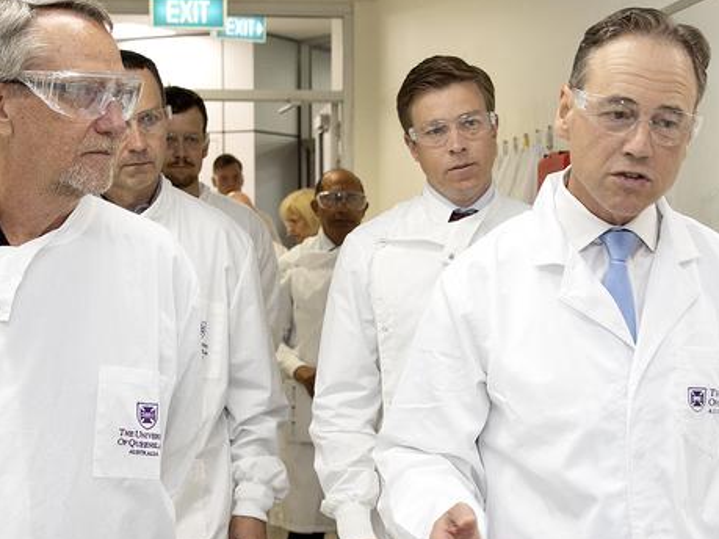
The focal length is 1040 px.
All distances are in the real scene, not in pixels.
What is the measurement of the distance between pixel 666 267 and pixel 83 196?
89 cm

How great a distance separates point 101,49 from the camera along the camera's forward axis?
1.55 meters

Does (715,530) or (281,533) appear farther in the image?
(281,533)

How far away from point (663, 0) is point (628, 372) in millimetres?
1708

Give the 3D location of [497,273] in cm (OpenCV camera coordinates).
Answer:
(21, 1, 159)

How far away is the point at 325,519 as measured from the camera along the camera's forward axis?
3568 mm

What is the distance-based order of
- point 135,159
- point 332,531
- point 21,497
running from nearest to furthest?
point 21,497
point 135,159
point 332,531

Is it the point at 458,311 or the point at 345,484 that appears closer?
the point at 458,311

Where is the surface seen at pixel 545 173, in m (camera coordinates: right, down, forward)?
(0.57, -0.30, 3.22)

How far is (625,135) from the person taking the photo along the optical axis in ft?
5.15

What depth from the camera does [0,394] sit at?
145 centimetres

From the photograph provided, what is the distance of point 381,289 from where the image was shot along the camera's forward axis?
2.33m

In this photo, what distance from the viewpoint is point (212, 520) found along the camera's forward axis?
2123mm

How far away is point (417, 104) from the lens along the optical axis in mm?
2413

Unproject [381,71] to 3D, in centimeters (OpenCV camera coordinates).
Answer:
(15, -133, 703)

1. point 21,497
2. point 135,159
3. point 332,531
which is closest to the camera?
point 21,497

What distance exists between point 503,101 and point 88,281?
3.27m

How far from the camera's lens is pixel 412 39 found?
237 inches

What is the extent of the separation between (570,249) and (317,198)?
264 centimetres

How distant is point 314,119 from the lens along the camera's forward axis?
8.80 metres

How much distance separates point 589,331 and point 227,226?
108 centimetres

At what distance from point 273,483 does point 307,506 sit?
1.39 m

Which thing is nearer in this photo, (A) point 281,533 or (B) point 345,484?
(B) point 345,484
